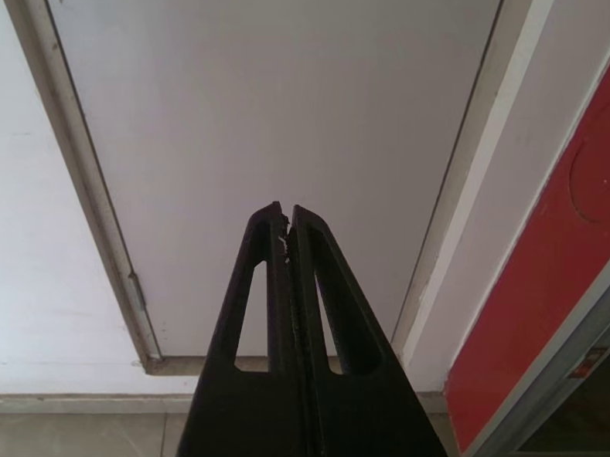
So which is further, the surface at column 148, row 393 or the surface at column 101, row 228?
Answer:
The surface at column 148, row 393
is the surface at column 431, row 82 behind the surface at column 400, row 218 depth-wise
Answer:
No
Is the surface at column 536, row 141 less than 50 centimetres away from where the picture was taken?
Answer:
No
What's the camera's distance to the surface at column 221, row 223? Roughly is fine. Write numbers in words.
Answer:
Seventy-eight centimetres
Depth to the surface at column 42, row 262, please. Roughly is fine. Write numbers in words.
Answer:
Seventy-eight centimetres
What is the Euclidean distance between the surface at column 42, row 262 and the surface at column 221, row 223? Roughly is fine. Write numbers in words.
Answer:
Thirty centimetres
